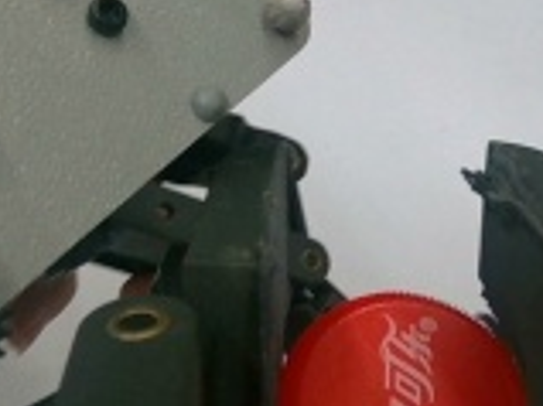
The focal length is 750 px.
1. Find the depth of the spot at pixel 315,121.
Approx. 356 mm
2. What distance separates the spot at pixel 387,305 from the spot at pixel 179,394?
Approx. 36 mm
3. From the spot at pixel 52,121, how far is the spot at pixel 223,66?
Approx. 17 mm
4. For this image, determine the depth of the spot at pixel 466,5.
Approx. 405 mm
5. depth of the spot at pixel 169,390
Approx. 74 mm
